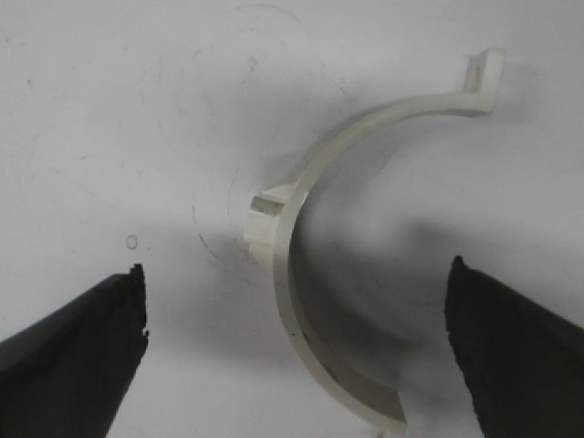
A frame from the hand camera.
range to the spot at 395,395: 18.1cm.
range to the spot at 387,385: 18.2cm.
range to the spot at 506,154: 17.1cm.
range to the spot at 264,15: 17.2cm.
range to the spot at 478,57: 16.1cm.
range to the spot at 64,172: 18.2cm.
